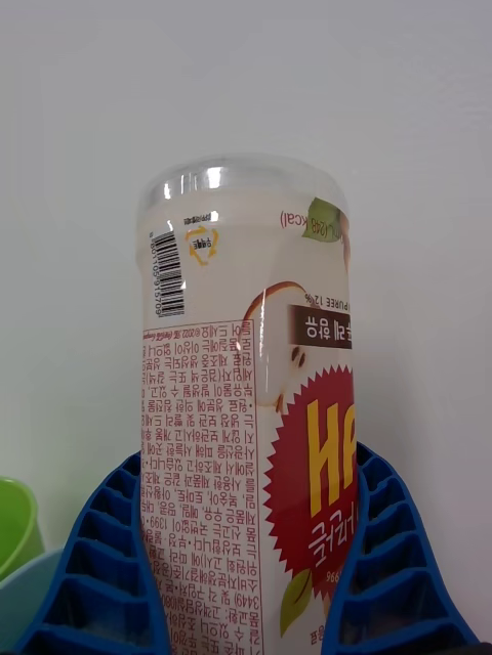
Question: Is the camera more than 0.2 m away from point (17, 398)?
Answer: yes

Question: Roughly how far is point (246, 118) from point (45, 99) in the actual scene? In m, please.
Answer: roughly 0.168 m

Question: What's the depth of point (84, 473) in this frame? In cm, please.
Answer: roughly 41.9 cm

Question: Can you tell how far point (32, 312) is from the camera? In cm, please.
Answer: roughly 38.2 cm

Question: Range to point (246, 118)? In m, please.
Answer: roughly 0.255 m

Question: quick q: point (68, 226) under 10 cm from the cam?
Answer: no

